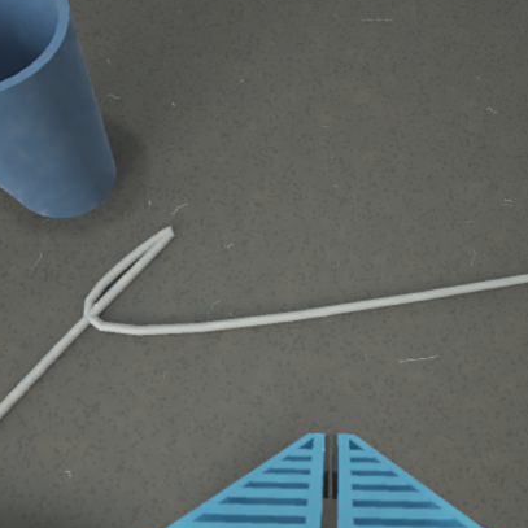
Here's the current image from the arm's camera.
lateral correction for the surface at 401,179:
right
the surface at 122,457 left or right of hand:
left
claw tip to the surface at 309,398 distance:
90 millimetres
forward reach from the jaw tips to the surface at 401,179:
160 millimetres
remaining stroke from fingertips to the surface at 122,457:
59 millimetres
